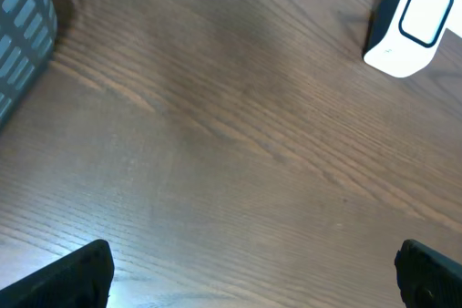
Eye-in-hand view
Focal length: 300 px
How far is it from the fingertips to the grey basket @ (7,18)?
Estimated at 23.3 centimetres.
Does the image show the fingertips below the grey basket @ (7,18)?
Yes.
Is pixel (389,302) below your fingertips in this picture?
Yes.
